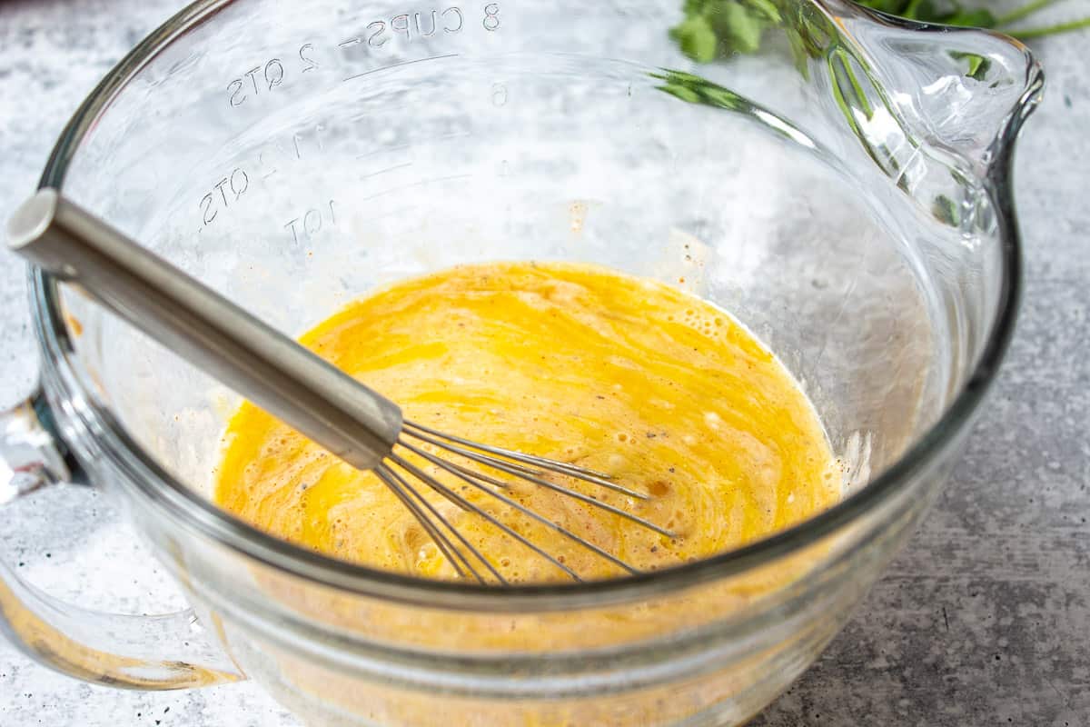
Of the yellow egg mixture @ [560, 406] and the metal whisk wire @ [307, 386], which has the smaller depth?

The metal whisk wire

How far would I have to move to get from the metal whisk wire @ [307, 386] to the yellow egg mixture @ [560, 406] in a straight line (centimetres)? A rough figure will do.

~15 centimetres

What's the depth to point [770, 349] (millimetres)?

~580 millimetres

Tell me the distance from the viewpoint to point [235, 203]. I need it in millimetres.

~559 millimetres

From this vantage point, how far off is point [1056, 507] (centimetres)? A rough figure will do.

~58 centimetres

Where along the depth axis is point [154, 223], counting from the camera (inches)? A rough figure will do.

~21 inches

